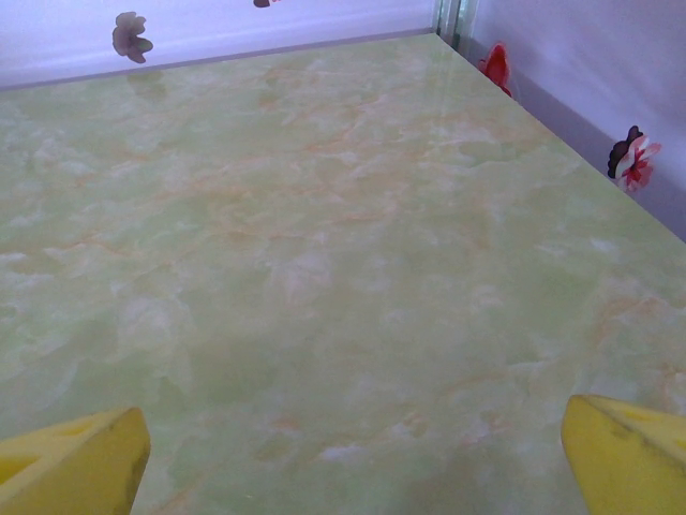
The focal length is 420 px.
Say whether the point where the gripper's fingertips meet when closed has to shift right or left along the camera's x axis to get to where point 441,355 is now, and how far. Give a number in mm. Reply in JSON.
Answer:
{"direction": "right", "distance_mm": 39}

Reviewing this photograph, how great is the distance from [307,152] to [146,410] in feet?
0.61

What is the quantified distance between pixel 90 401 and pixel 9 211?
0.497 feet

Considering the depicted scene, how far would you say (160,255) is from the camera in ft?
0.72

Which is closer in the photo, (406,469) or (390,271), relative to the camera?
(406,469)

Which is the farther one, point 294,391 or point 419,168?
point 419,168

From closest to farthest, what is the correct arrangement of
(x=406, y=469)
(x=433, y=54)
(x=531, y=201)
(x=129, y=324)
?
(x=406, y=469) → (x=129, y=324) → (x=531, y=201) → (x=433, y=54)

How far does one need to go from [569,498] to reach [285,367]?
0.11m

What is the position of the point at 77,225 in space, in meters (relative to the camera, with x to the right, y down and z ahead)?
(-0.154, -0.019, 0.237)

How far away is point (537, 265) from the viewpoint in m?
0.21

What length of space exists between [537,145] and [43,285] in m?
0.31

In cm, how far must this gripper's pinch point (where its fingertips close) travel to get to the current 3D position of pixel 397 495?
7.0

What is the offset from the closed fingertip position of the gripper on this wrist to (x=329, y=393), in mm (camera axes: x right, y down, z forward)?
(-8, 18, 76)

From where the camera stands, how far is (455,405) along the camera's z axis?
165 mm

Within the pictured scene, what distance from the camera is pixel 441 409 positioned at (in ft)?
0.54

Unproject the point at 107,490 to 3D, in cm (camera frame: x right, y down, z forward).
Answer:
(-4.6, 4.5, 8.0)

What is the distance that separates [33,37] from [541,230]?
0.42 meters

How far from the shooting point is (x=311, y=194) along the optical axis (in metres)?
0.25

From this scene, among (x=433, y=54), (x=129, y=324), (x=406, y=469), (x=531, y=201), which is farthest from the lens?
(x=433, y=54)

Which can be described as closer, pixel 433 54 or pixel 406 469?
pixel 406 469

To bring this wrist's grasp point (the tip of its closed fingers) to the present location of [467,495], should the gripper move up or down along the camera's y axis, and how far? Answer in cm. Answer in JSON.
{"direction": "down", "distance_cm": 4.6}

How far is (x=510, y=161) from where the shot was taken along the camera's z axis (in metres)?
0.28

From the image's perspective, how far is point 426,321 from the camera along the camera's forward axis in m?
0.19

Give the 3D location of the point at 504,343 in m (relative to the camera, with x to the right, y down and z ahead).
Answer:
(0.070, 0.038, 0.183)

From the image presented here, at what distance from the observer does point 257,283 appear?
0.21 metres

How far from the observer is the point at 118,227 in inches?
9.26

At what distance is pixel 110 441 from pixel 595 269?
219mm
